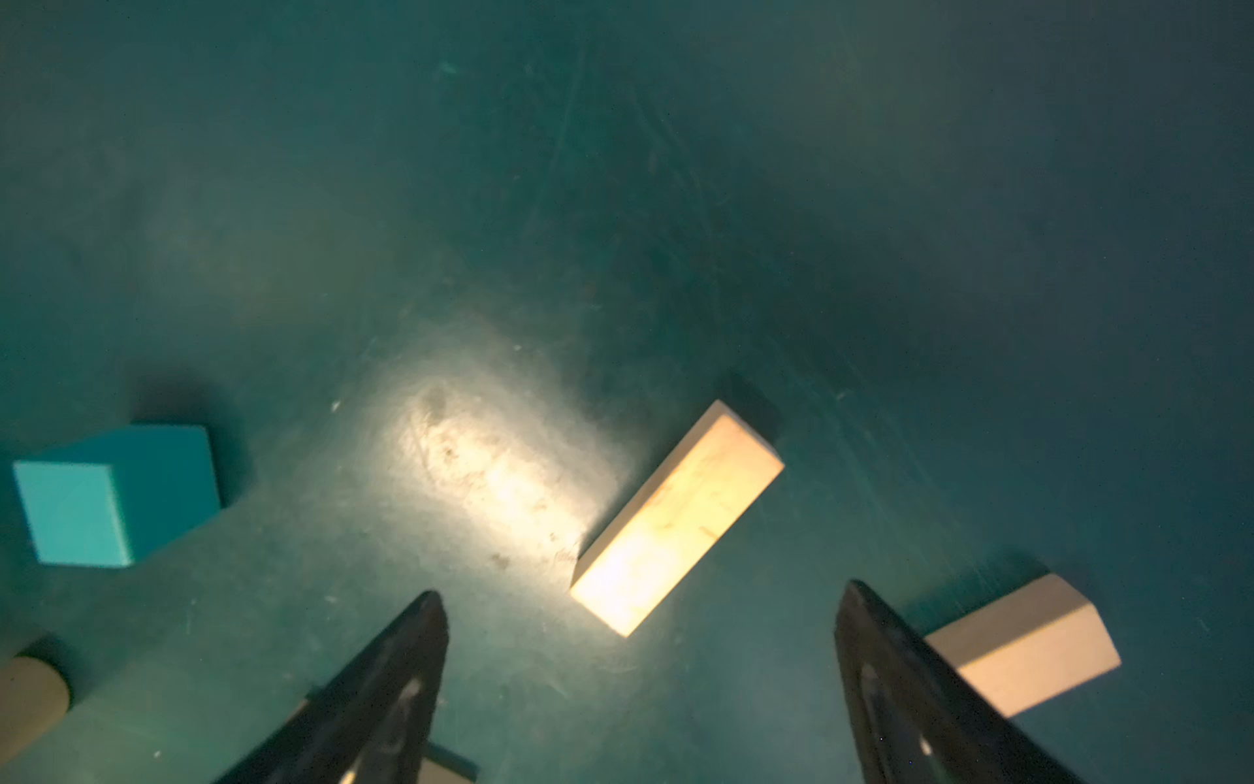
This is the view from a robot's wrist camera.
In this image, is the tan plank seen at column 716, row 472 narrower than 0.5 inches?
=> no
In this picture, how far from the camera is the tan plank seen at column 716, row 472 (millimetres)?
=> It's roughly 131 millimetres from the lens.
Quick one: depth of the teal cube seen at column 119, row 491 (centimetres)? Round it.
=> 13 centimetres, roughly.
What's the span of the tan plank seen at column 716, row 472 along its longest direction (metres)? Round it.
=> Around 0.07 metres long.
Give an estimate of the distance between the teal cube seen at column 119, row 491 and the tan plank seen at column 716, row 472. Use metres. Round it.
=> They're about 0.17 metres apart.
